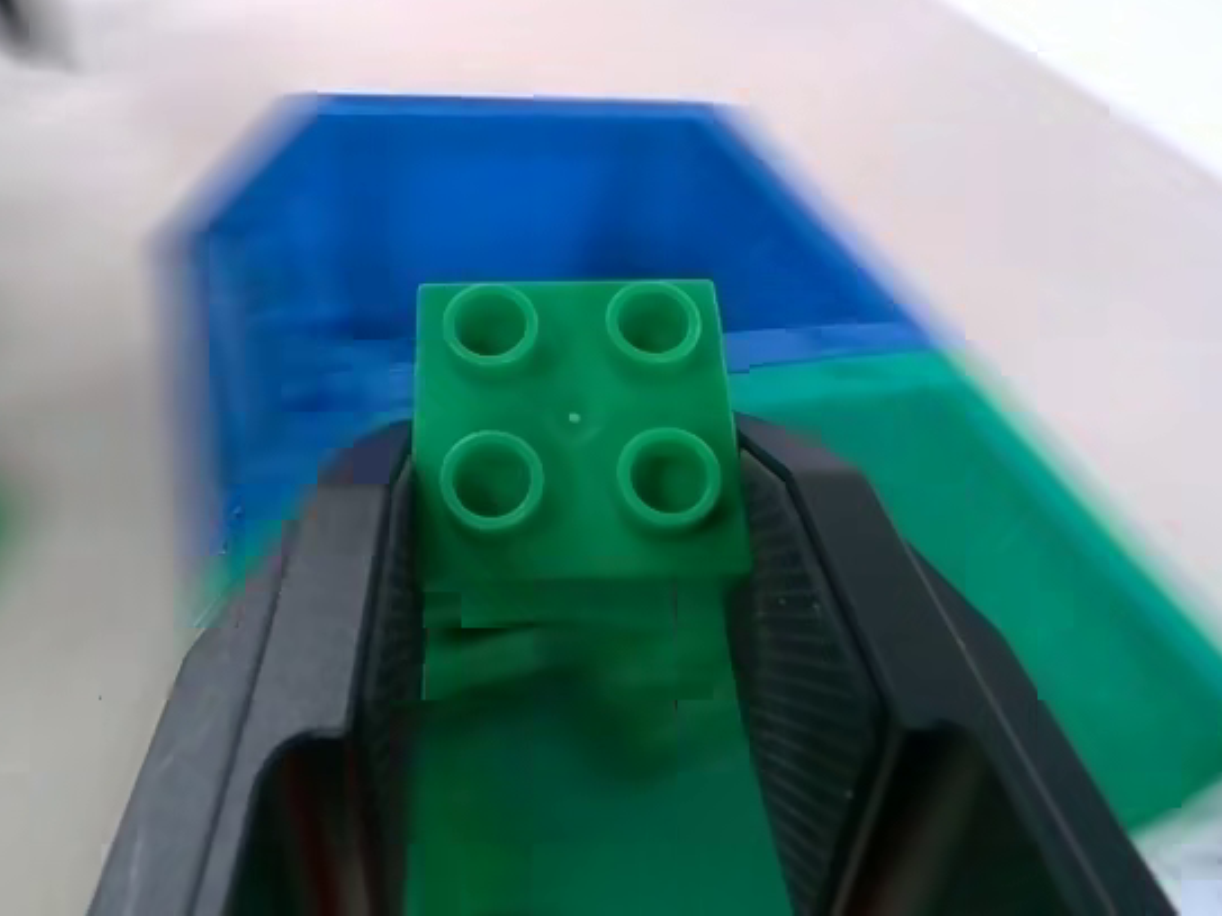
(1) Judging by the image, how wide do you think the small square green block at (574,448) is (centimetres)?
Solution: 3.0cm
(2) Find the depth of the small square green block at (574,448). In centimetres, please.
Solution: 8.4cm
